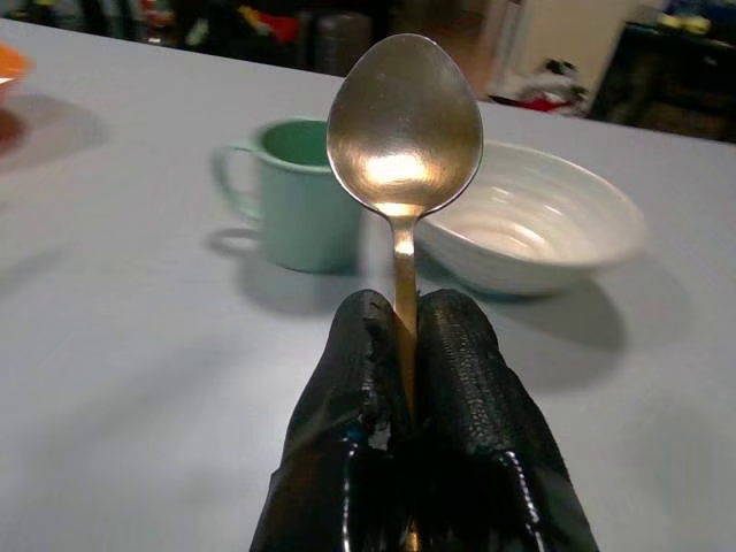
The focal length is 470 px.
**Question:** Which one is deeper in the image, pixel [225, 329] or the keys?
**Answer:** Not in view

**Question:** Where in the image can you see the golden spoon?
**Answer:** [403, 127]

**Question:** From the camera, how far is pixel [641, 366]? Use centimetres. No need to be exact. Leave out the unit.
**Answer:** 29

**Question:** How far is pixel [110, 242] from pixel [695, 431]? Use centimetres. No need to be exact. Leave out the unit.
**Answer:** 38

